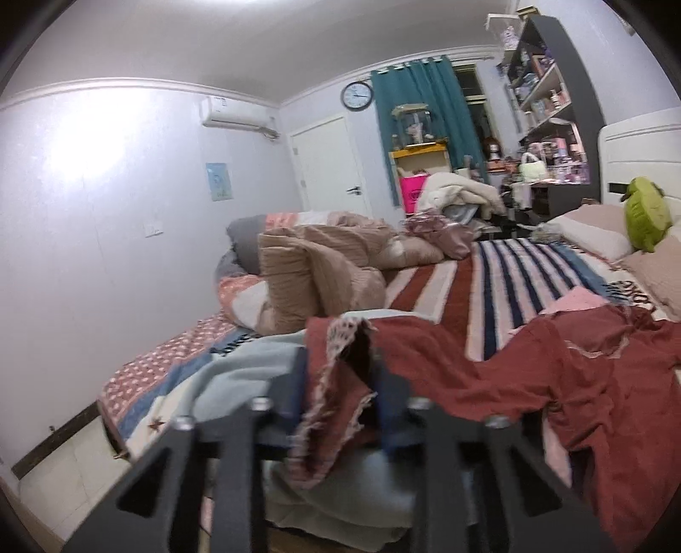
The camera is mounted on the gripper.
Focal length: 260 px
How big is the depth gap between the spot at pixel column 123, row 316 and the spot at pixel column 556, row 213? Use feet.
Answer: About 1.1 ft.
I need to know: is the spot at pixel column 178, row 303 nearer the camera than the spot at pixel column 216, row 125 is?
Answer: Yes.
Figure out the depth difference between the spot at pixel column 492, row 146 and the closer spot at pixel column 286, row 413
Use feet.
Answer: About 7.7 ft.
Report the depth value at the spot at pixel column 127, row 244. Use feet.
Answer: About 5.0 ft.
